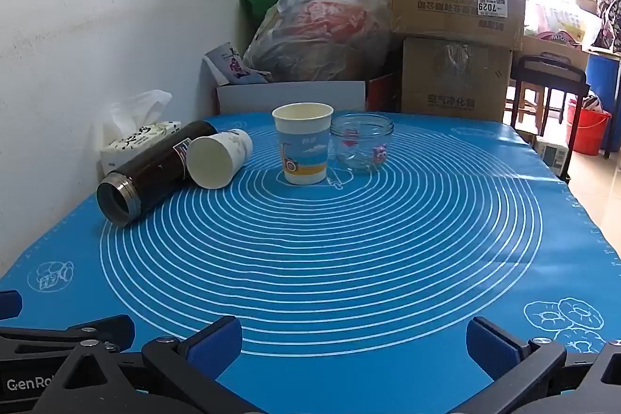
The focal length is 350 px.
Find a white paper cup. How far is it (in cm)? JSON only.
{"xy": [302, 125], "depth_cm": 36.0}
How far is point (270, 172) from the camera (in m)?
0.443
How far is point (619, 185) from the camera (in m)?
1.607
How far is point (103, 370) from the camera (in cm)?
6.2
